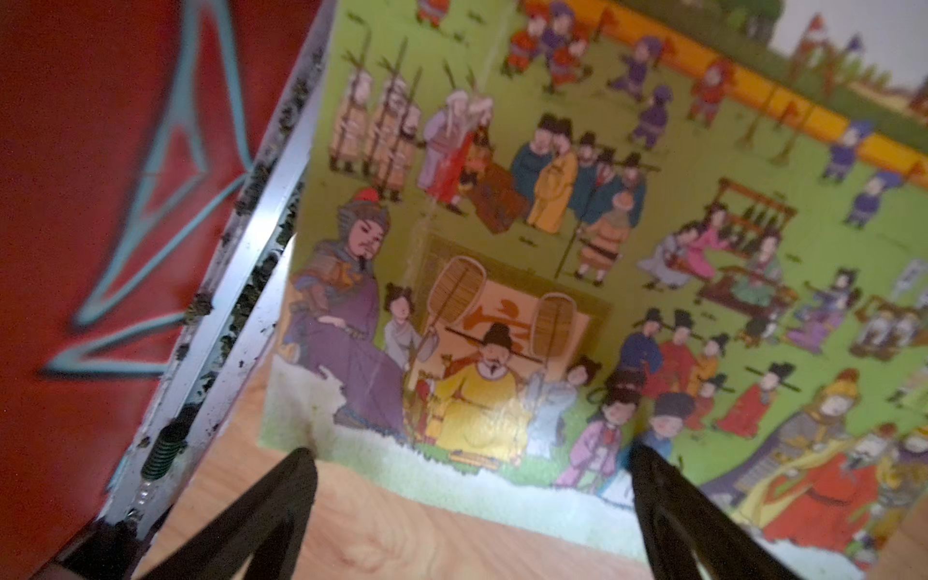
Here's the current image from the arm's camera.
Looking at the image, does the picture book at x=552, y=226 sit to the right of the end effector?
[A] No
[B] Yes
[B]

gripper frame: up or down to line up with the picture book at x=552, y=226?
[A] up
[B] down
[A]

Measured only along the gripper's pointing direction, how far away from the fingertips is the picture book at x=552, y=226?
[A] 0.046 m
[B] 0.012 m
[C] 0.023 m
[B]

